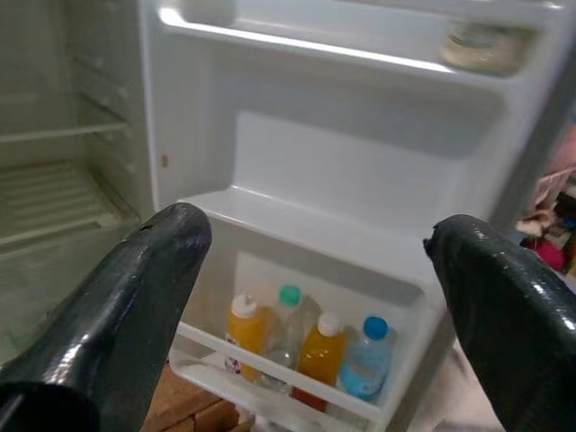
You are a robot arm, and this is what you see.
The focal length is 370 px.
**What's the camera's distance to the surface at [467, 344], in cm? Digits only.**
8.3

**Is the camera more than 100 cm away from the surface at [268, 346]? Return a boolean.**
false

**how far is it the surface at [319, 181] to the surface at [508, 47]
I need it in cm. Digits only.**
22.2

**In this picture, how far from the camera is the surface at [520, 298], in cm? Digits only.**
6.7

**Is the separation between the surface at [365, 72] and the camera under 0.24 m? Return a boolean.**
false

